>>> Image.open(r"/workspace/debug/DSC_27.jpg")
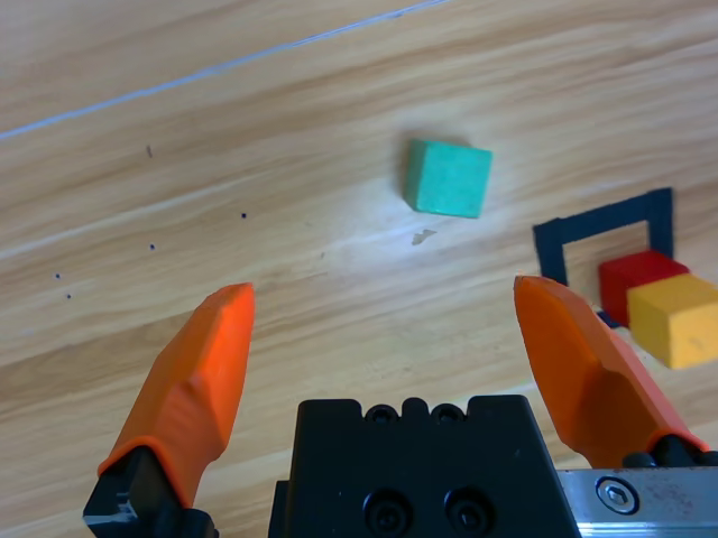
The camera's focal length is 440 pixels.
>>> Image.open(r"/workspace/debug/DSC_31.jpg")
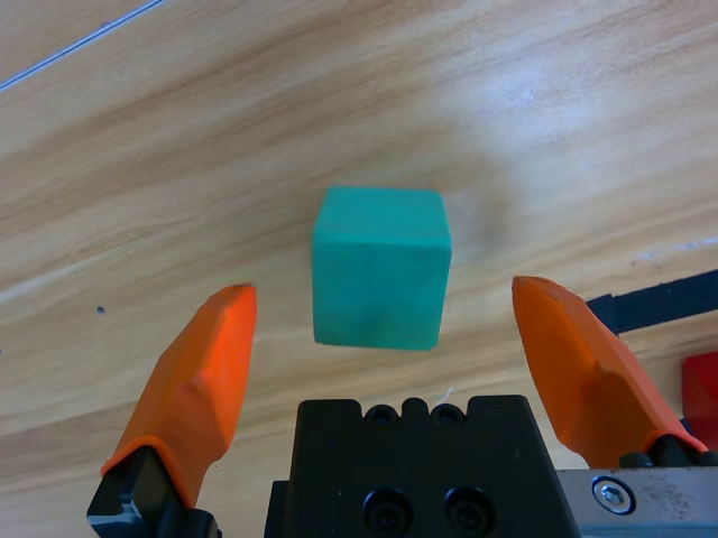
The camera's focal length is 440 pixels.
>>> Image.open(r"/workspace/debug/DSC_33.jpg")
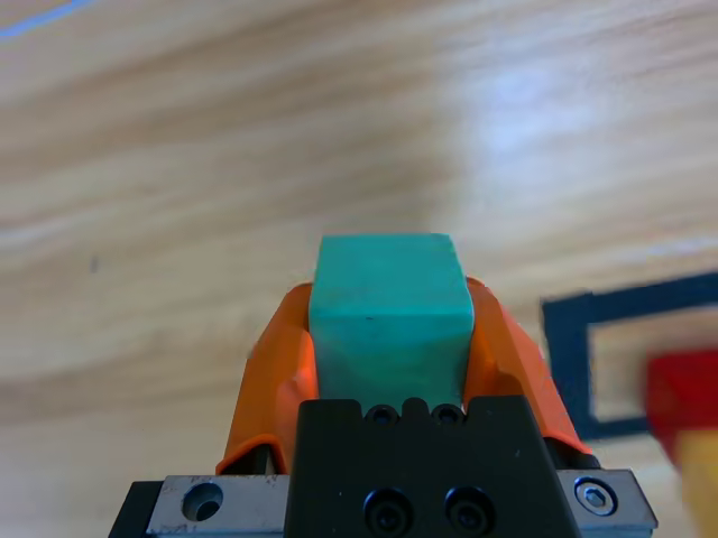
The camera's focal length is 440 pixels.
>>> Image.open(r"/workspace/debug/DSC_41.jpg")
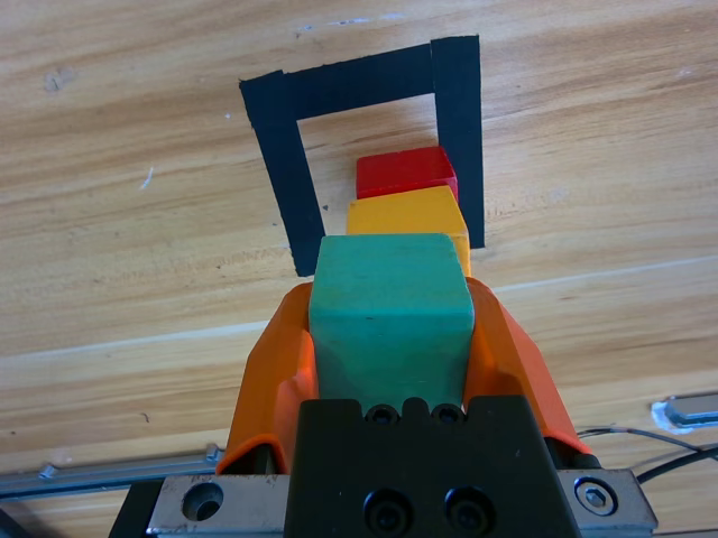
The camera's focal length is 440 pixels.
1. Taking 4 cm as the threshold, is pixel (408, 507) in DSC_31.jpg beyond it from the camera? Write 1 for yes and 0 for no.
1
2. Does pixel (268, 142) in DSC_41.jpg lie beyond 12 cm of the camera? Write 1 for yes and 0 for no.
1
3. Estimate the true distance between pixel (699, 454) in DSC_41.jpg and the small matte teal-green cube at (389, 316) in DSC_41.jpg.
It comes to 35.6 cm.
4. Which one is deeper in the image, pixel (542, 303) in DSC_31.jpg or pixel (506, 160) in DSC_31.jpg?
Looks like pixel (506, 160) in DSC_31.jpg.
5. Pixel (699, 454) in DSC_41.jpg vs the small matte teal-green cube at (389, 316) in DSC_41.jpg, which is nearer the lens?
Going with the small matte teal-green cube at (389, 316) in DSC_41.jpg.
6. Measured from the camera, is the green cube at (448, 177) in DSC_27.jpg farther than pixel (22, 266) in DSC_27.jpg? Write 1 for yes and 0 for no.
0
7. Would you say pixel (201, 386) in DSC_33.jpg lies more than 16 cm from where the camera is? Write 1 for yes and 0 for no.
1
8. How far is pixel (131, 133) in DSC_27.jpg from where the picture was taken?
Approximately 27.3 cm.
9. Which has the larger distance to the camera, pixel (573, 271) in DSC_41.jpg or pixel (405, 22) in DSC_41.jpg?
Pixel (573, 271) in DSC_41.jpg is the farther one.
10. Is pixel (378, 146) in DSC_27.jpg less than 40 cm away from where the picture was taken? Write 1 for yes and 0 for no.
1
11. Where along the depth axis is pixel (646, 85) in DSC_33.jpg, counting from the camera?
The depth is 13.9 cm.
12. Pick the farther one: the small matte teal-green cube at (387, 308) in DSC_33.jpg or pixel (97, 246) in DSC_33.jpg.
Pixel (97, 246) in DSC_33.jpg is further away.
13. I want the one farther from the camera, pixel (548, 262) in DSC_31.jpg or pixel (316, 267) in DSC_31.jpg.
I'd go with pixel (548, 262) in DSC_31.jpg.
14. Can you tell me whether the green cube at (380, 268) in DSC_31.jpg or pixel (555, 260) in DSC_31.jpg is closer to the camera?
The green cube at (380, 268) in DSC_31.jpg is closest.
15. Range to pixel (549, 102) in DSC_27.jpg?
Roughly 28.3 cm from the viewpoint.
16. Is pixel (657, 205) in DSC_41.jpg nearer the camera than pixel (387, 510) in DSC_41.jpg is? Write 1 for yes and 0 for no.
0
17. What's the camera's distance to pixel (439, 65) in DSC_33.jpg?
About 14.0 cm from the camera.
